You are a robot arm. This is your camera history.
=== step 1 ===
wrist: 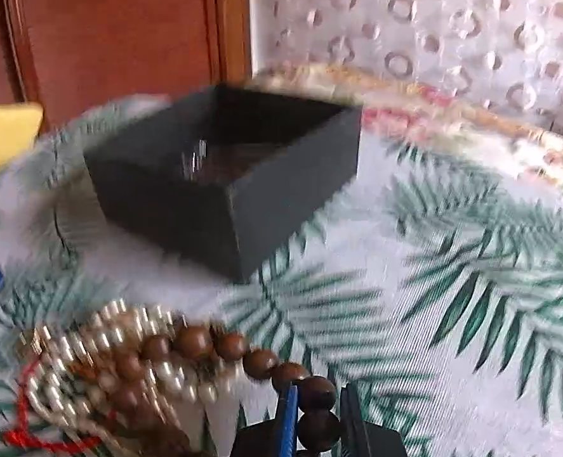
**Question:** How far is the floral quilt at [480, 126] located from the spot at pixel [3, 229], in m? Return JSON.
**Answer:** {"result_m": 1.240}

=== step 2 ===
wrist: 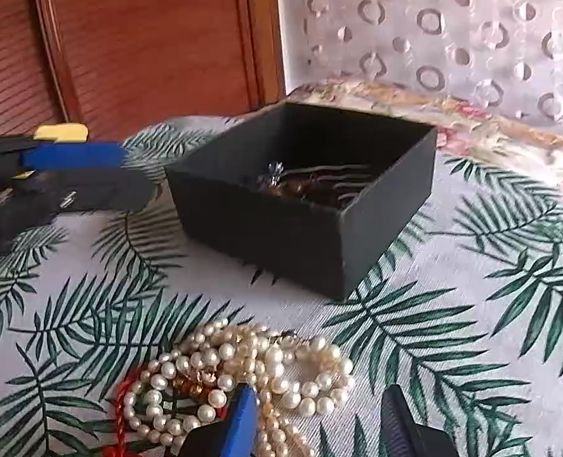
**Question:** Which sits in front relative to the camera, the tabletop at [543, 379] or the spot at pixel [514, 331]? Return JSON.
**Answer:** {"result": "tabletop at [543, 379]"}

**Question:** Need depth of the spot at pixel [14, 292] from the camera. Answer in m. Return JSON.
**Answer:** {"result_m": 0.260}

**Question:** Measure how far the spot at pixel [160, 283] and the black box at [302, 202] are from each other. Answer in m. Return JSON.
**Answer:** {"result_m": 0.114}

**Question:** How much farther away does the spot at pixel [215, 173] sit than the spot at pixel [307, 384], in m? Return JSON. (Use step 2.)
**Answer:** {"result_m": 0.119}

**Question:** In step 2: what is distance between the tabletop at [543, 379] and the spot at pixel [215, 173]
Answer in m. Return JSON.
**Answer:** {"result_m": 0.240}

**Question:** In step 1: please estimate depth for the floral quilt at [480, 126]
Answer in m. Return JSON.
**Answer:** {"result_m": 1.107}

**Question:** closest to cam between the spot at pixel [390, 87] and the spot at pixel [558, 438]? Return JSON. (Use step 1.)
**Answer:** {"result": "spot at pixel [558, 438]"}

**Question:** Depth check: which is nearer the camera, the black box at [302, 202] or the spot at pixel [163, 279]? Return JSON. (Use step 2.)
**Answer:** {"result": "black box at [302, 202]"}

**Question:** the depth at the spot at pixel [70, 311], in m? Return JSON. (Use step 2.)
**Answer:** {"result_m": 0.230}

